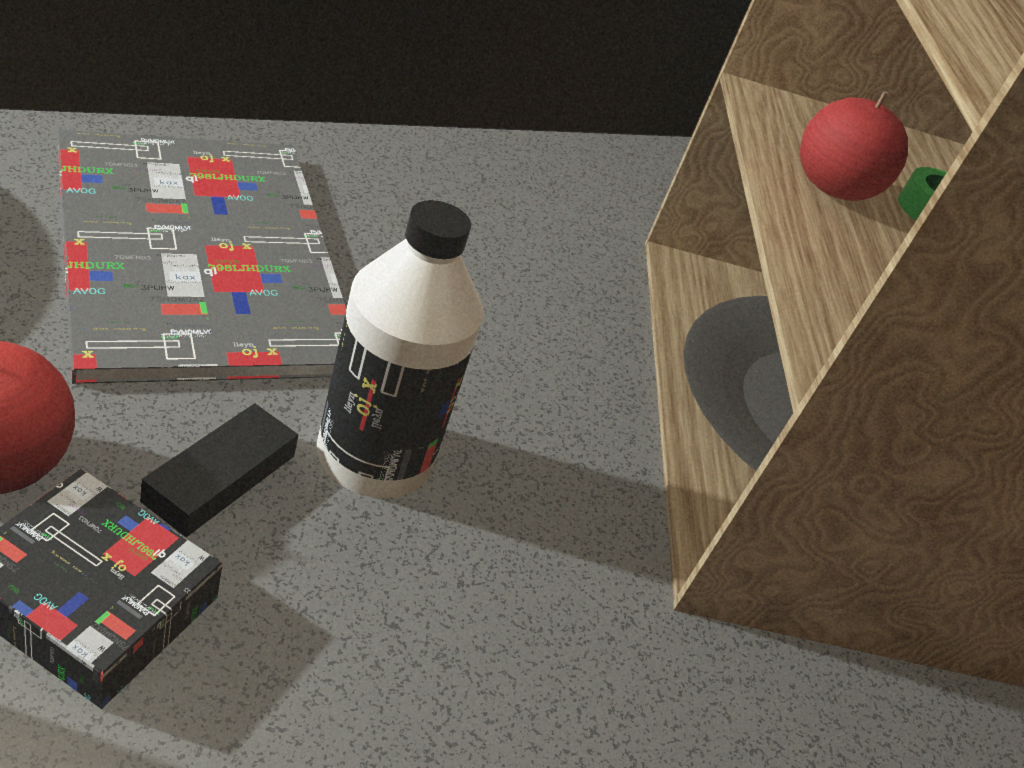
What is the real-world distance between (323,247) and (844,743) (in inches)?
17.68

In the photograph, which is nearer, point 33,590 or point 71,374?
point 33,590

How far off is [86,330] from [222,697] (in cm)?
24.2

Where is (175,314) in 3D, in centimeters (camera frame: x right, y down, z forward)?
(-20.3, -4.2, 63.3)

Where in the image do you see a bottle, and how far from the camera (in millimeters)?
(401,358), 519 millimeters

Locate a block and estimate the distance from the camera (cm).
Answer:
(218, 469), 54.8 cm

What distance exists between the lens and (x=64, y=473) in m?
0.542

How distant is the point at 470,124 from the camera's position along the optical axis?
1339mm

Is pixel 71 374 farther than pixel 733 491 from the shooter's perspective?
No

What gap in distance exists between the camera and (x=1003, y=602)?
569 millimetres

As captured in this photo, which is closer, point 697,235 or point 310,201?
point 310,201

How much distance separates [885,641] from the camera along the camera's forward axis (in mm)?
597

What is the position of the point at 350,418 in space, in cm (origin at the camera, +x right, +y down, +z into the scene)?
(-8.6, 1.8, 55.6)

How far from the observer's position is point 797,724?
0.555m

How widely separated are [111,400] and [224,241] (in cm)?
15.5

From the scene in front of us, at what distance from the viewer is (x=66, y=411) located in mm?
509

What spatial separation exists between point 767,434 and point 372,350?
12.23 inches

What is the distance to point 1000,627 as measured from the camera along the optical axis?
583 mm

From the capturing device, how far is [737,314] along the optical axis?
2.584 ft
